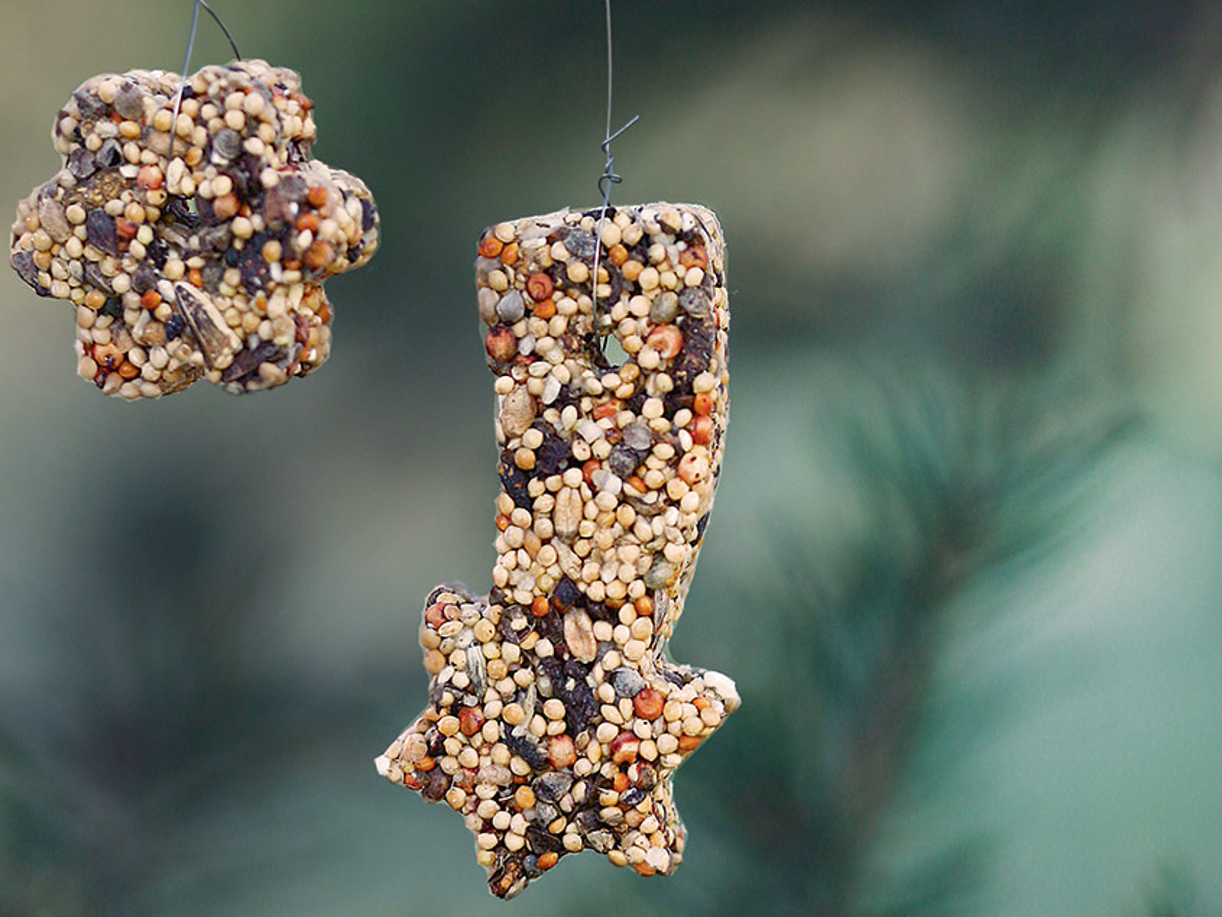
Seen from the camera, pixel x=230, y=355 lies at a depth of 24 cm.
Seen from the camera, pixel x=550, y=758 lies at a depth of 25 cm.
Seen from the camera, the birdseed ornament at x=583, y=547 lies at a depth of 24 cm.
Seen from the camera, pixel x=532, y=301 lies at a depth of 24 cm.
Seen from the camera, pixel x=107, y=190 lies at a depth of 24 cm.
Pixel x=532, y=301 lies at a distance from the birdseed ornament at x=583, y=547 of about 3 cm.
